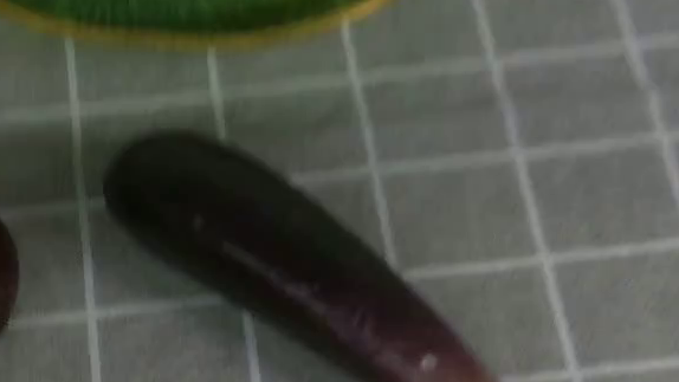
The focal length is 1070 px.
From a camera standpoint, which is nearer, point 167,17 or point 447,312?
point 447,312

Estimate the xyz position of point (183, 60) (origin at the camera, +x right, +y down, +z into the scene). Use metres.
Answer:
(-0.054, -0.045, 0.370)

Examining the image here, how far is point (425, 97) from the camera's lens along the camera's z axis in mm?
366

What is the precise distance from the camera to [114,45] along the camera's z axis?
1.221 ft

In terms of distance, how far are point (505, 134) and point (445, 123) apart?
0.066ft

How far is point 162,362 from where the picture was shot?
32.1 centimetres

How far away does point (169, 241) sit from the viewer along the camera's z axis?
311 millimetres

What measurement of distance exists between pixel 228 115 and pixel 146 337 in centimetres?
8.2

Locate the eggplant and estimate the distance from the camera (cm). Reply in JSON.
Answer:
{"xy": [303, 280], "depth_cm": 29.7}

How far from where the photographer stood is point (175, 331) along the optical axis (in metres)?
0.33

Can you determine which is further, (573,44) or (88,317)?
(573,44)

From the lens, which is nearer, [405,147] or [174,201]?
[174,201]

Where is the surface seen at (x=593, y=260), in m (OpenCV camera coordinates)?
(0.079, 0.022, 0.340)

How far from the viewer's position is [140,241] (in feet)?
1.06

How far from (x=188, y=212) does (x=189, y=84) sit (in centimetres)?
7.4

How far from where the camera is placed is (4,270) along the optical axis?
0.30 m

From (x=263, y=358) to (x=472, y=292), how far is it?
6.8 centimetres

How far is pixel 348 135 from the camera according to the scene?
0.36 metres
